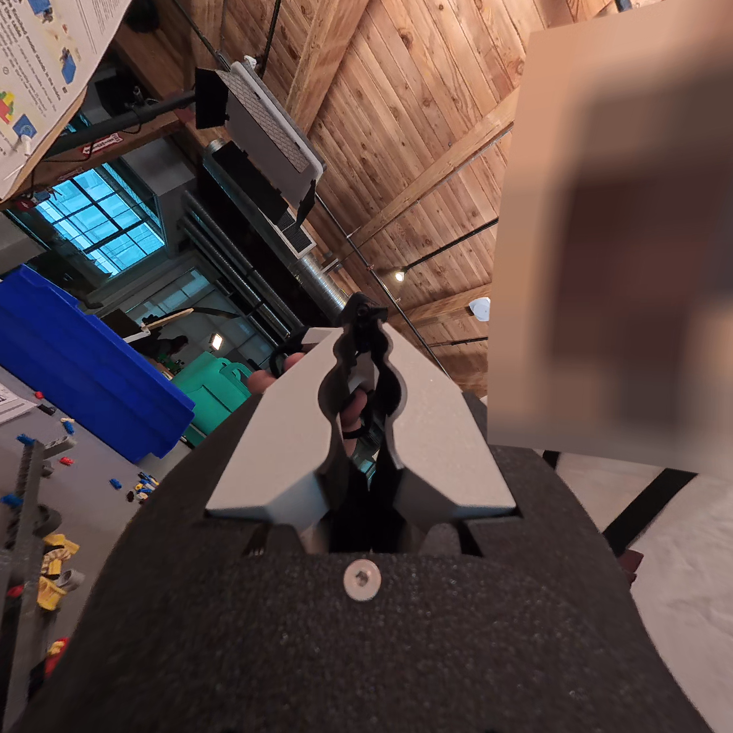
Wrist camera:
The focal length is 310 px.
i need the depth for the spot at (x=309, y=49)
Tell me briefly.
2.33 meters from the camera.
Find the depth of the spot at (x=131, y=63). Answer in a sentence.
The spot at (x=131, y=63) sits about 3.65 meters away.
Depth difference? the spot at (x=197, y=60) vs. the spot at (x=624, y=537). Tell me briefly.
About 3.09 meters further away.
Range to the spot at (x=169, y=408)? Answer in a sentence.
The camera is 0.45 meters from the spot at (x=169, y=408).
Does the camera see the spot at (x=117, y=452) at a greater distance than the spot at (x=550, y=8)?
no
